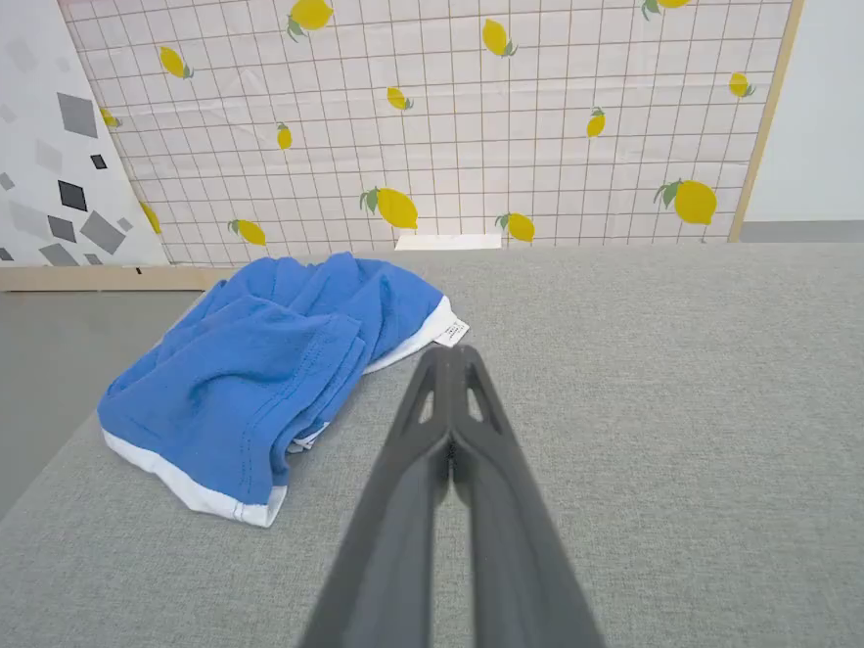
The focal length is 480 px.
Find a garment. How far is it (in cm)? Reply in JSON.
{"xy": [240, 387], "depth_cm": 25.8}
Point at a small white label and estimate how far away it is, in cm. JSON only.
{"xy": [453, 331], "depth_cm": 35.3}
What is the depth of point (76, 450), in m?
0.33
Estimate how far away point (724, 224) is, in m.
0.91
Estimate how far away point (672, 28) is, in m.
0.74
